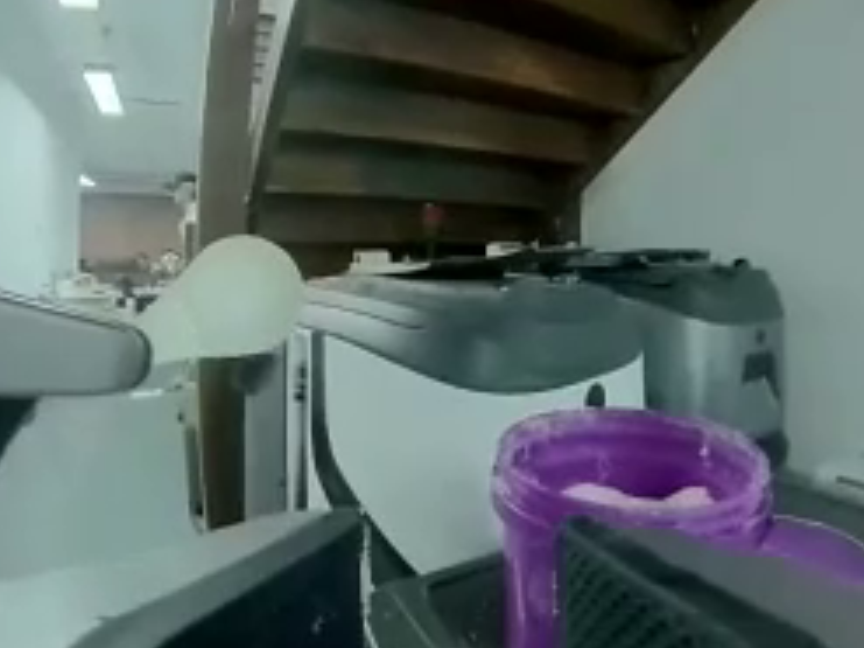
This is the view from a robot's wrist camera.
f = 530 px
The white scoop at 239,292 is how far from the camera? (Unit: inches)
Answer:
7.9 inches
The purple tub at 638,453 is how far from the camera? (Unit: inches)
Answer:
14.9 inches
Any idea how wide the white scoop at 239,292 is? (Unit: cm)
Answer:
6.1 centimeters
